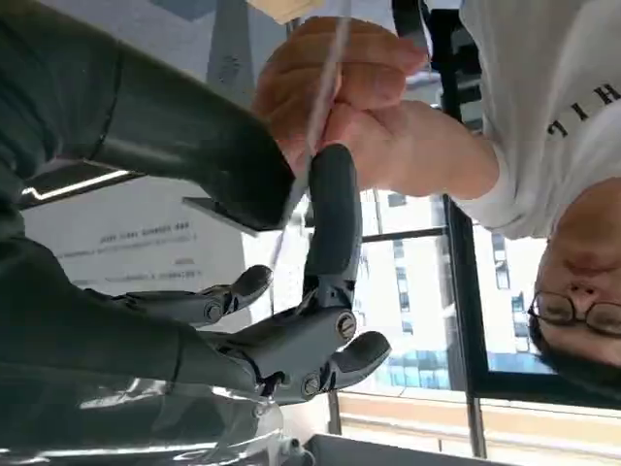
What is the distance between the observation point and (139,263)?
3.82m

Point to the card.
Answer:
(313, 125)

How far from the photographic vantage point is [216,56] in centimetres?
134.6

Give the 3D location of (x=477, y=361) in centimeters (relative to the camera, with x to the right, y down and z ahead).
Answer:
(128.2, 98.5, 318.3)

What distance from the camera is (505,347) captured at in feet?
10.34

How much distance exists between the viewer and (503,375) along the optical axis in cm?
314.4

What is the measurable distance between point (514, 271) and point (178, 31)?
2751mm

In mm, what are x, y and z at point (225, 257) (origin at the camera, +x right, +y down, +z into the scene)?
(-666, 196, 3309)

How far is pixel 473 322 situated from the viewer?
126.20 inches

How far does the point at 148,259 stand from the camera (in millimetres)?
3762

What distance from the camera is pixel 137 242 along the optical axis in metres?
3.83

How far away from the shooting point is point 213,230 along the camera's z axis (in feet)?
11.06
